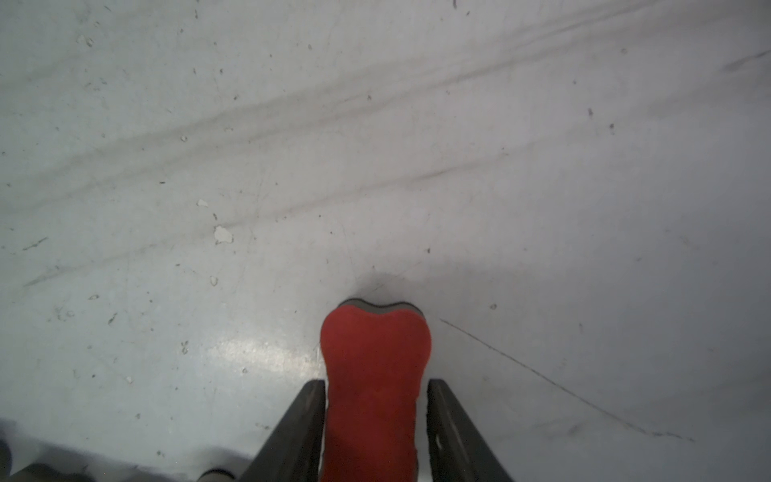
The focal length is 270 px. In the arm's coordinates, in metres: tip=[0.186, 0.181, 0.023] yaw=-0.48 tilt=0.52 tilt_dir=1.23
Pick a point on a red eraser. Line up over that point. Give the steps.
Red eraser: pixel (375, 354)
Spot straight below the gripper: (377, 395)
Error right in the picture ≈ 0.000 m
Error up in the picture ≈ 0.017 m
Picture right, in the arm's axes = (cos(yaw), sin(yaw)) = (cos(-0.48), sin(-0.48)) = (0.887, -0.462)
Picture up, in the arm's axes = (-sin(yaw), cos(yaw)) = (0.462, 0.887)
Move = error right × picture right + error up × picture up = 0.000 × (0.887, -0.462) + 0.017 × (0.462, 0.887) = (0.008, 0.015) m
Goal = tip + move = (0.186, 0.181) + (0.008, 0.015) = (0.194, 0.196) m
Length of the move = √(0.008² + 0.015²) = 0.017 m
Already lined up (within 0.02 m)? 0.017 < 0.02, so yes
